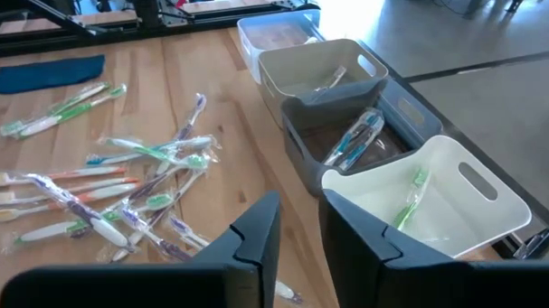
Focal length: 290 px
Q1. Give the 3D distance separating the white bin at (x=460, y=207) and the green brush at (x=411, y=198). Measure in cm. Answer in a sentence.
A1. Measured point to point, the white bin at (x=460, y=207) and the green brush at (x=411, y=198) are 6.6 centimeters apart.

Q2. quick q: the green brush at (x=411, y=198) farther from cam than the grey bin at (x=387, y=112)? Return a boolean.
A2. false

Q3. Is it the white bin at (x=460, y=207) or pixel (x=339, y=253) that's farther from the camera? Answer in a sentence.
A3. In this photo, of the white bin at (x=460, y=207) and pixel (x=339, y=253), the more distant one is the white bin at (x=460, y=207).

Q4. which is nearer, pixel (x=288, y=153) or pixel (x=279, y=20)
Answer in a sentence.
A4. Looking at pixel (x=288, y=153) and pixel (x=279, y=20), what sits nearer the lens is pixel (x=288, y=153).

